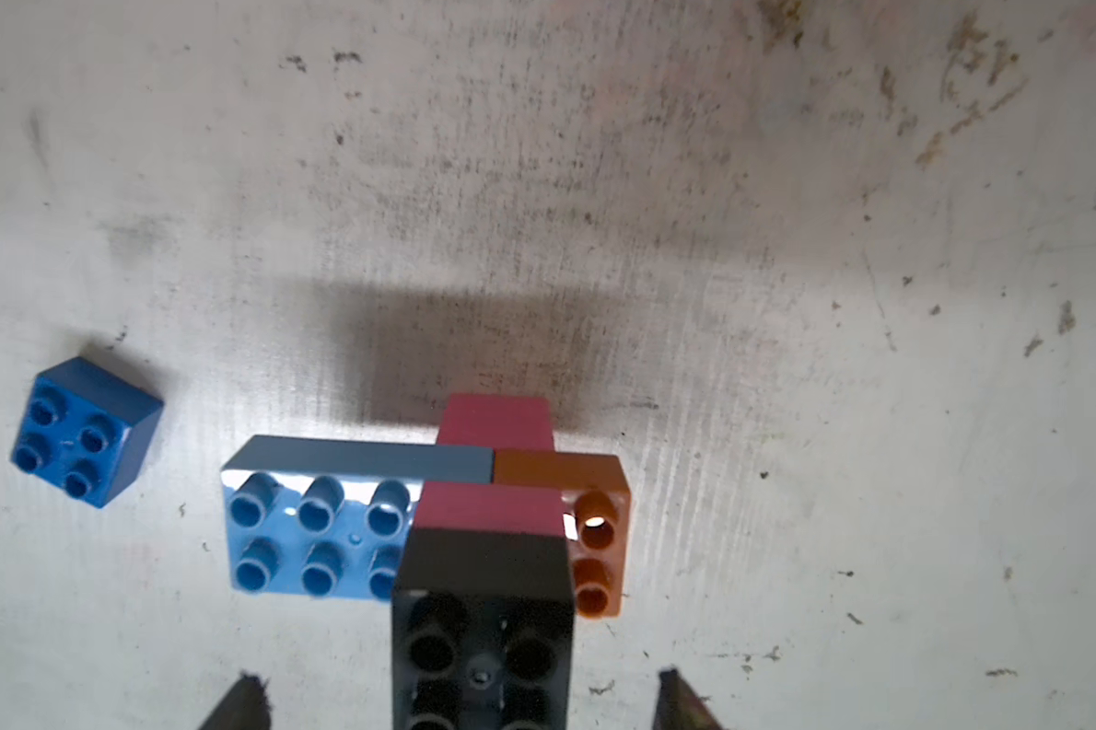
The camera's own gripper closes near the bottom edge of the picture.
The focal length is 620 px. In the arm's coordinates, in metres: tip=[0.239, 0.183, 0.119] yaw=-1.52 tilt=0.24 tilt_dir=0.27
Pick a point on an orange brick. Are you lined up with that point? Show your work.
Orange brick: pixel (586, 478)
Going straight down, the gripper lands at: (470, 671)
Error right in the picture ≈ 0.025 m
Error up in the picture ≈ 0.016 m
Picture right, in the arm's axes = (cos(yaw), sin(yaw)) = (cos(-1.52), sin(-1.52)) = (0.051, -0.999)
Picture up, in the arm's axes = (-sin(yaw), cos(yaw)) = (0.999, 0.051)
Move = error right × picture right + error up × picture up = 0.025 × (0.051, -0.999) + 0.016 × (0.999, 0.051) = (0.017, -0.024) m
Target = tip + move = (0.239, 0.183) + (0.017, -0.024) = (0.256, 0.159) m
Distance to move = √(0.017² + (-0.024)²) = 0.029 m
Lined up (within 0.02 m)? 0.029 ≥ 0.02, so no
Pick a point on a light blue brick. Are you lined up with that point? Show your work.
Light blue brick: pixel (321, 501)
Going straight down, the gripper lands at: (470, 671)
Error right in the picture ≈ -0.034 m
Error up in the picture ≈ 0.012 m
Picture right, in the arm's axes = (cos(yaw), sin(yaw)) = (cos(-1.52), sin(-1.52)) = (0.051, -0.999)
Picture up, in the arm's axes = (-sin(yaw), cos(yaw)) = (0.999, 0.051)
Move = error right × picture right + error up × picture up = -0.034 × (0.051, -0.999) + 0.012 × (0.999, 0.051) = (0.010, 0.035) m
Target = tip + move = (0.239, 0.183) + (0.010, 0.035) = (0.249, 0.218) m
Distance to move = √(0.010² + 0.035²) = 0.036 m
Lined up (within 0.02 m)? 0.036 ≥ 0.02, so no
